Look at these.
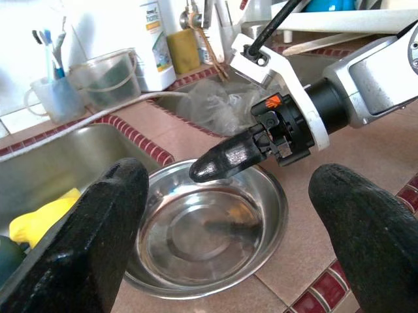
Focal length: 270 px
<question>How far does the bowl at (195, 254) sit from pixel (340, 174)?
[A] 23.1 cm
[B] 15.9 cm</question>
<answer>B</answer>
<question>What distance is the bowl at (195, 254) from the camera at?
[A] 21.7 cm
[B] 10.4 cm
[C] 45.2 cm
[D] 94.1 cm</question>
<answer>A</answer>
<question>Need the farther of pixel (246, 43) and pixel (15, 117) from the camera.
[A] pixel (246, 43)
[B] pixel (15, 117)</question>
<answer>B</answer>
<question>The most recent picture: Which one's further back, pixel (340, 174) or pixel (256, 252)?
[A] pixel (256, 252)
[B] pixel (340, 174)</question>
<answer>A</answer>
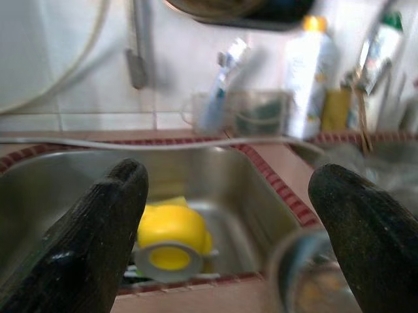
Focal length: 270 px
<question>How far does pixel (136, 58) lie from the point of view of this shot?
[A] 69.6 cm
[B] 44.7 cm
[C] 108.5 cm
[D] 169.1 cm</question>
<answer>B</answer>
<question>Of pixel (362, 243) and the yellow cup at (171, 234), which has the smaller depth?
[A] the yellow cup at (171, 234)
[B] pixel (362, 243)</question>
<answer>B</answer>
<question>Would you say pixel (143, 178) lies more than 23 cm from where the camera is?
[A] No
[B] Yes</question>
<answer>A</answer>
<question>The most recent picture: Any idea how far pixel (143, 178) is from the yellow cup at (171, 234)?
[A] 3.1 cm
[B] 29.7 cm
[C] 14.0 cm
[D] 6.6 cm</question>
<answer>B</answer>
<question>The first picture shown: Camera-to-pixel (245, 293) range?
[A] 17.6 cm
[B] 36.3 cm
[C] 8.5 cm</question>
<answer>A</answer>
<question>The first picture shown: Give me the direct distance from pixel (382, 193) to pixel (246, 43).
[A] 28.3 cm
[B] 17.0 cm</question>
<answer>B</answer>
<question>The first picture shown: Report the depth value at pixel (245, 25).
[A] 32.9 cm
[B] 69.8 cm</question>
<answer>B</answer>
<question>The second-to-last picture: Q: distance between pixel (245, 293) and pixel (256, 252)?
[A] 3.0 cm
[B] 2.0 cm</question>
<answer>A</answer>
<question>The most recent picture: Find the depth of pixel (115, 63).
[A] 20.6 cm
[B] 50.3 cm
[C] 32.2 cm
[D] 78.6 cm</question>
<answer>B</answer>
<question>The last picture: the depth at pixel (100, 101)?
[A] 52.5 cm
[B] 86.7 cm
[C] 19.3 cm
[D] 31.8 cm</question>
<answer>A</answer>
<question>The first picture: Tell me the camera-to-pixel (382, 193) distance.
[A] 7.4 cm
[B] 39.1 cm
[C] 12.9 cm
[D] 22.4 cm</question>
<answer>A</answer>
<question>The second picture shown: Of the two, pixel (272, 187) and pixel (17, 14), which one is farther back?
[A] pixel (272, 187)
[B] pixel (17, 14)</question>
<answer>B</answer>
